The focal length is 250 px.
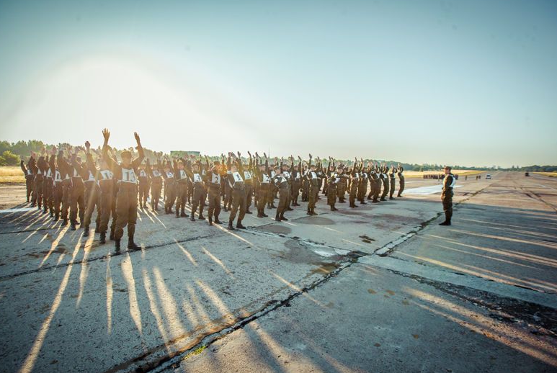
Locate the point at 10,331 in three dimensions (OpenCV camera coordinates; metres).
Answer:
(-3.15, 1.71, 2.85)

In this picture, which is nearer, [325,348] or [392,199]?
[325,348]

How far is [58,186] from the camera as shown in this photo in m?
8.30

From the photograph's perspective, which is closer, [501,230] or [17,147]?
[501,230]

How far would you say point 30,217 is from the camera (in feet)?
28.9

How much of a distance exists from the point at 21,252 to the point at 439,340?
311 inches

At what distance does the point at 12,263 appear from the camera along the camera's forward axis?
4.72 m

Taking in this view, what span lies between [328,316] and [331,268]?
5.34ft

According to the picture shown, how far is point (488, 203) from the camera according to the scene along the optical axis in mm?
16134

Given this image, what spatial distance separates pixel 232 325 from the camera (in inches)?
121

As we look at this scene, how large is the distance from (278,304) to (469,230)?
27.6 ft

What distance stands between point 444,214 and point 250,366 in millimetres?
12276

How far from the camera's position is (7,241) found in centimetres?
598

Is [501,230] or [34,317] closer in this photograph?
[34,317]

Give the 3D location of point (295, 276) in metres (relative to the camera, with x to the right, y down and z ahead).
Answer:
(0.31, 1.65, 4.50)

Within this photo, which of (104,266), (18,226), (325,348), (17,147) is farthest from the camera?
(17,147)

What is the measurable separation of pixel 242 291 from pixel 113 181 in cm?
462

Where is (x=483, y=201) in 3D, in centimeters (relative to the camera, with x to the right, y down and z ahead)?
(1393, 106, 1692)

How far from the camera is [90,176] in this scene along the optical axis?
766 cm

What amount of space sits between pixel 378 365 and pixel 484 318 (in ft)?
6.60

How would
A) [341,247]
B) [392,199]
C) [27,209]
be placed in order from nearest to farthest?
1. [341,247]
2. [27,209]
3. [392,199]

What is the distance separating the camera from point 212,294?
3.80 meters

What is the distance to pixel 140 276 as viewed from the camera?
434 cm
